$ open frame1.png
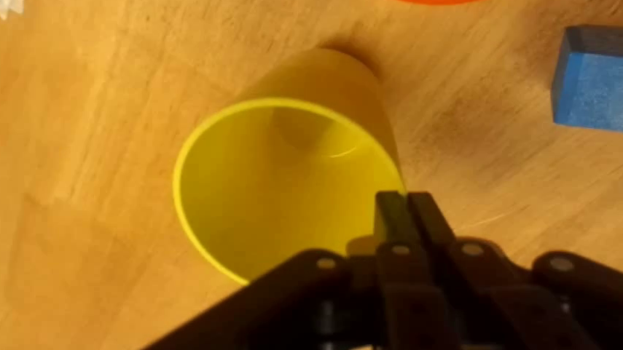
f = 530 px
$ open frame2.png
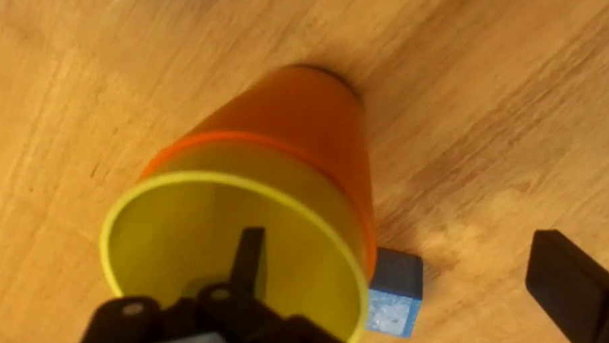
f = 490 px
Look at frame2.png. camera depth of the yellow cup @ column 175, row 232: 7.1 inches.
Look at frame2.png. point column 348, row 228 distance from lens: 5.1 inches.
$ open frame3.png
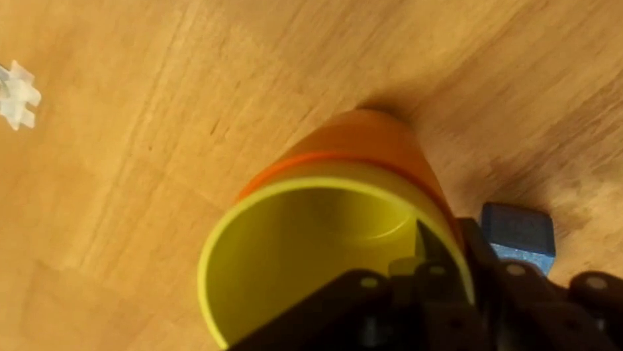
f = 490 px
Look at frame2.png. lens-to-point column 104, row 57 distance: 8.9 inches.
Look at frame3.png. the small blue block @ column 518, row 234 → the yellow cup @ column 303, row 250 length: 3.9 inches.
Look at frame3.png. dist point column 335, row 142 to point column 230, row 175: 5.2 inches.
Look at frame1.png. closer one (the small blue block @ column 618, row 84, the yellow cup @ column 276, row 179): The small blue block.
